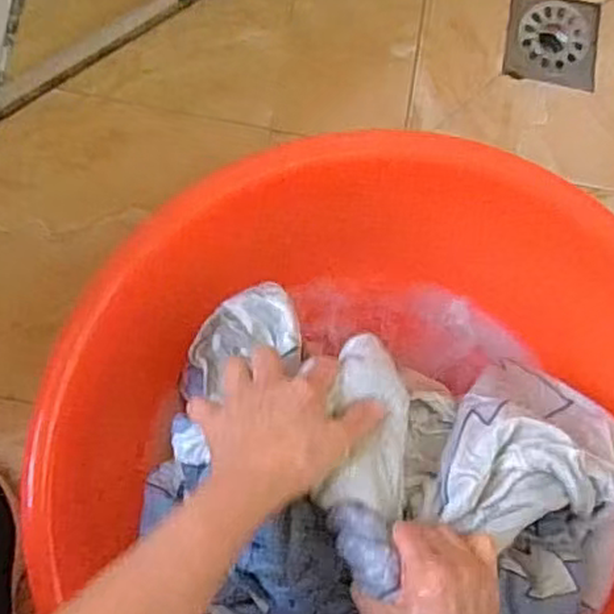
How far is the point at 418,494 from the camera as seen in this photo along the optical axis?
50.9 centimetres

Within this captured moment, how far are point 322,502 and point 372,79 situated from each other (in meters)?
0.48

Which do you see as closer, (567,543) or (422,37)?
(567,543)

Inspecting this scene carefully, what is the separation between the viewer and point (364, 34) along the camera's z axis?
79.3 centimetres

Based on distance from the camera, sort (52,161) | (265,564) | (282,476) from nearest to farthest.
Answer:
(282,476)
(265,564)
(52,161)

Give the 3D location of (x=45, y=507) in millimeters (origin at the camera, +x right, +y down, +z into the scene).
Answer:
(-187, 144, 555)

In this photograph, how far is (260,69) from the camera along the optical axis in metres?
0.78

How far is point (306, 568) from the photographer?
0.48 meters

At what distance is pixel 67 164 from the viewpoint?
752 mm

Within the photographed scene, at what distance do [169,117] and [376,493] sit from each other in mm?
463

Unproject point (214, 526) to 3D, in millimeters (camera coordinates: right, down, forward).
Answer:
(-46, 110, 382)

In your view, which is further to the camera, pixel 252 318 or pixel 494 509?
pixel 252 318

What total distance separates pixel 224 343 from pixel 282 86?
1.048ft

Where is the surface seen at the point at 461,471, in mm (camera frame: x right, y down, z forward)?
(104, 110, 502)

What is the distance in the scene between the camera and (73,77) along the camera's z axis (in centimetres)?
77.2

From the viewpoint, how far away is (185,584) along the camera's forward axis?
0.36 m

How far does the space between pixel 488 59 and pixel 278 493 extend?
1.850 feet

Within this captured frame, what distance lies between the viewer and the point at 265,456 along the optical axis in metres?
0.43

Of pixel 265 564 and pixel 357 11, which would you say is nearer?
pixel 265 564

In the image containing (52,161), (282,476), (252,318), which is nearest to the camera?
(282,476)

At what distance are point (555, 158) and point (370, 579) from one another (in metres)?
0.53

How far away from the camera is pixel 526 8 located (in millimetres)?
820

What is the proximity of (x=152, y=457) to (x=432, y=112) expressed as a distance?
17.38 inches
